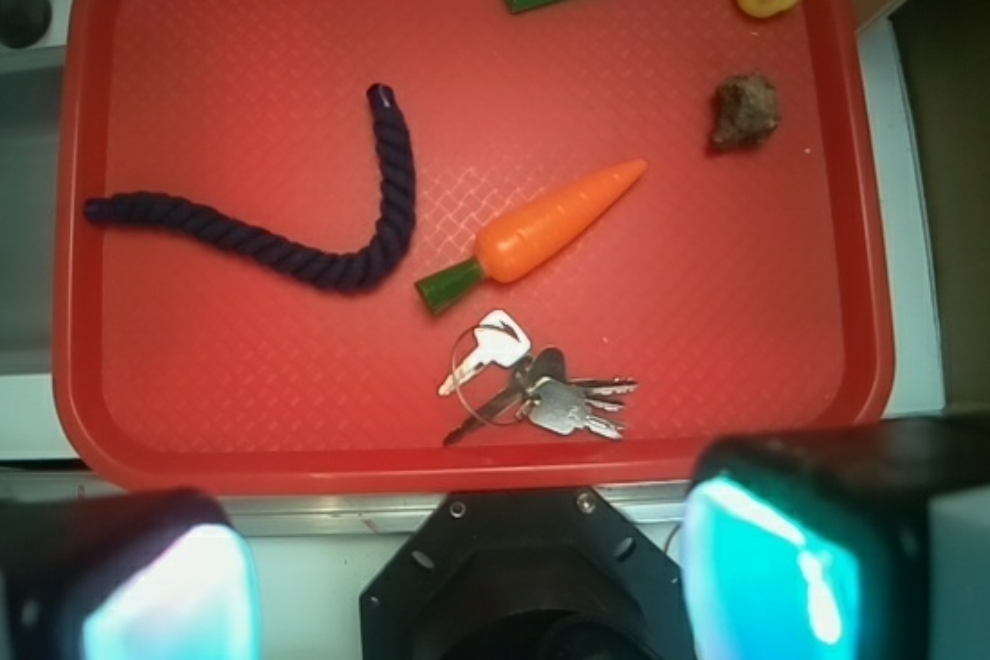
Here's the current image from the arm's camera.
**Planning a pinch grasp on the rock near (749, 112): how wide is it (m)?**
around 0.032 metres

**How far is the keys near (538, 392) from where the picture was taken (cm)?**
around 28.7 centimetres

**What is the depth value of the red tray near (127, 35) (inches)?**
around 12.3 inches

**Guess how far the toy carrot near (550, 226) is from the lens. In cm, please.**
around 28.3 centimetres

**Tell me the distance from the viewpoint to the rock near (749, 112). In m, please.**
around 0.286 metres

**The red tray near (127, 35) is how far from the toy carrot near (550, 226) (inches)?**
around 10.0 inches

